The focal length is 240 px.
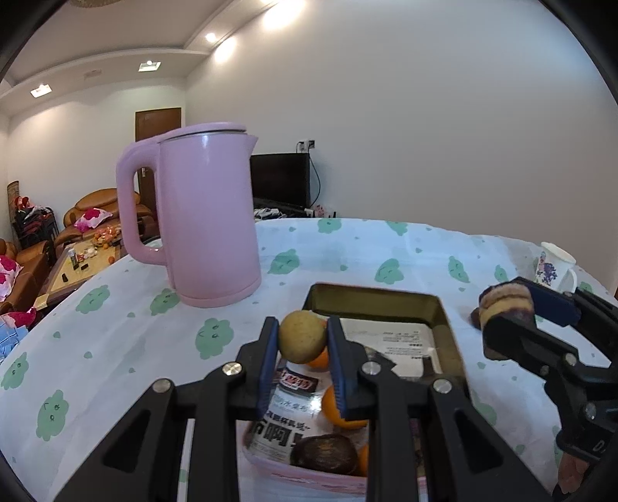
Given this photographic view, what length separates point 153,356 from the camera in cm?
20.1

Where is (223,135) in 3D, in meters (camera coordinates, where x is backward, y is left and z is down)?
(-0.228, 0.090, -0.146)

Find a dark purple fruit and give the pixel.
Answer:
[325,454]

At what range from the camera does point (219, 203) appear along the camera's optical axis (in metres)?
0.26

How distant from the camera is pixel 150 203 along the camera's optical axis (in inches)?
132.52

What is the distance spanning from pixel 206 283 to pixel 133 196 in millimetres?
150

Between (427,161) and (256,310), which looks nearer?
(256,310)

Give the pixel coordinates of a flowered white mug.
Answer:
[552, 267]

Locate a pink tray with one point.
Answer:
(309, 479)

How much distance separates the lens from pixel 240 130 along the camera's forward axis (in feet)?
0.81

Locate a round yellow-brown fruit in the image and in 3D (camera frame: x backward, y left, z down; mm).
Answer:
[302,342], at (-104, 0, 35)

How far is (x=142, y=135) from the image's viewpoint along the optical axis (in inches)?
111.47

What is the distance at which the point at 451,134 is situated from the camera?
39.23 inches

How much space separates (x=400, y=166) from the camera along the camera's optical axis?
4.267 ft

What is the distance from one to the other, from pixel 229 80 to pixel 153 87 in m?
1.90

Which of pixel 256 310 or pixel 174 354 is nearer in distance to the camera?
pixel 174 354

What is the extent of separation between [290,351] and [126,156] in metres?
0.28

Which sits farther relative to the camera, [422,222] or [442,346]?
[422,222]

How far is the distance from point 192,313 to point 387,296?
23.8 centimetres

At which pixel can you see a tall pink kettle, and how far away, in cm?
[209,220], 25.6 cm

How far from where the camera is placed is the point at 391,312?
0.26m

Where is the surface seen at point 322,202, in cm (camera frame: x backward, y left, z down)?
(-183.1, -15.5, -49.0)
